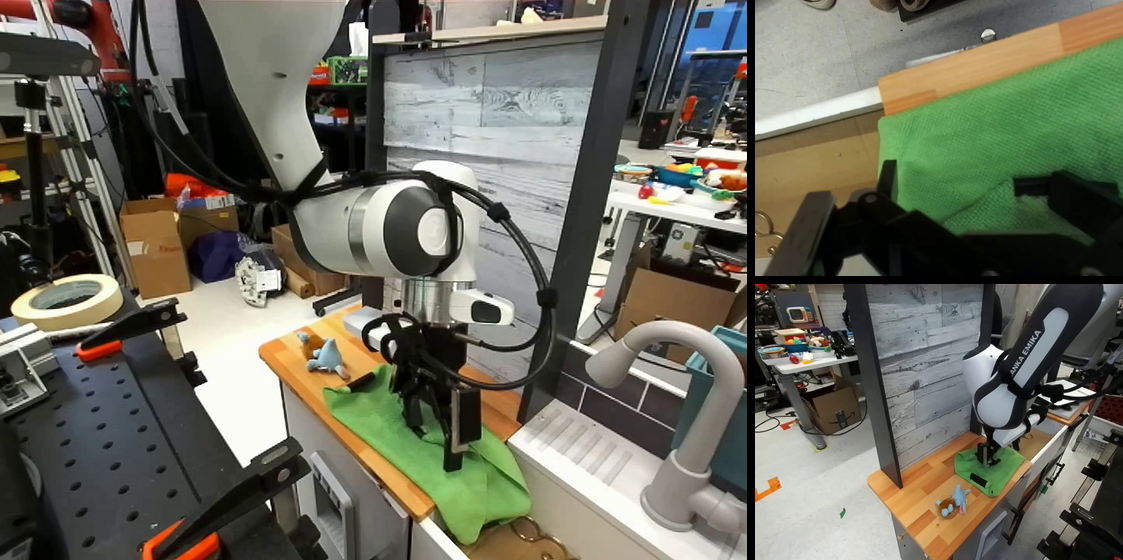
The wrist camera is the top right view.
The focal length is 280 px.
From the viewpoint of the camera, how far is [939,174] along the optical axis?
0.174 m

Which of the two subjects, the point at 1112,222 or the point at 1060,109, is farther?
the point at 1060,109

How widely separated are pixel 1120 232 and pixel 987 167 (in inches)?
3.34

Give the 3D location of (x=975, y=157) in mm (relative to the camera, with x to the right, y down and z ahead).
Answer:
(22, 12, 170)

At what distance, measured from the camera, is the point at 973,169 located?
0.171 m

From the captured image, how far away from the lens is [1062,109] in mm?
156

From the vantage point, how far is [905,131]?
0.595 feet

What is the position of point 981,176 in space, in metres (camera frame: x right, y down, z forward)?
(0.026, 0.023, 0.169)

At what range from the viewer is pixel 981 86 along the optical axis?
17.0cm

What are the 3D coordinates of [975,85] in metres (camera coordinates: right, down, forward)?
(0.023, -0.034, 0.183)

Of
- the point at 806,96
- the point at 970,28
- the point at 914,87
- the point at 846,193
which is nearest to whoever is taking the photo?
the point at 914,87

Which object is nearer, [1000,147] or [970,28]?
[1000,147]

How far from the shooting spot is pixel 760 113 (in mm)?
998

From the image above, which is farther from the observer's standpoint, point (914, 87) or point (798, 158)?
point (798, 158)

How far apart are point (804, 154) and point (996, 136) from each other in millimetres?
243

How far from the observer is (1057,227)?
0.509 ft

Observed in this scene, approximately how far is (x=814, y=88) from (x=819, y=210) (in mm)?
909

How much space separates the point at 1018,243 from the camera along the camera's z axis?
0.301 ft

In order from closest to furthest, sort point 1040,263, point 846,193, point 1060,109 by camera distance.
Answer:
1. point 1040,263
2. point 1060,109
3. point 846,193

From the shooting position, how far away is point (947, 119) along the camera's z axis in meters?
0.172

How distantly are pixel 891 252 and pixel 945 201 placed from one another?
0.080 metres

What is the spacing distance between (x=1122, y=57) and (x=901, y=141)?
13.1 cm
